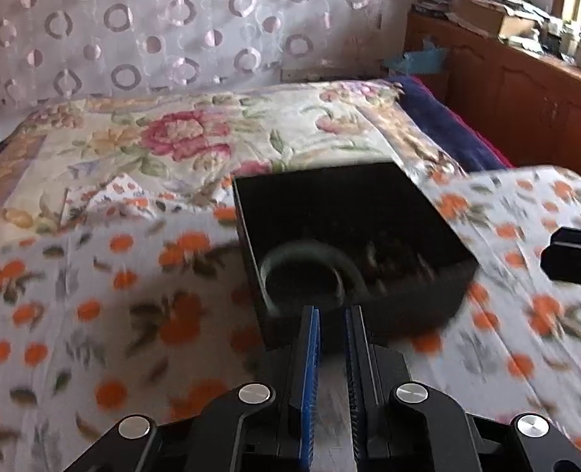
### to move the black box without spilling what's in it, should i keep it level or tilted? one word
Level

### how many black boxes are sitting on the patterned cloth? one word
One

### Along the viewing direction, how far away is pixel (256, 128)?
107.7 cm

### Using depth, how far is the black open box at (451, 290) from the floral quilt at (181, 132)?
99.9 cm

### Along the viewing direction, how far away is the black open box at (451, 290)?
21.1 cm

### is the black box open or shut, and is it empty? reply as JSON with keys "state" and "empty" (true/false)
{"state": "open", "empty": false}

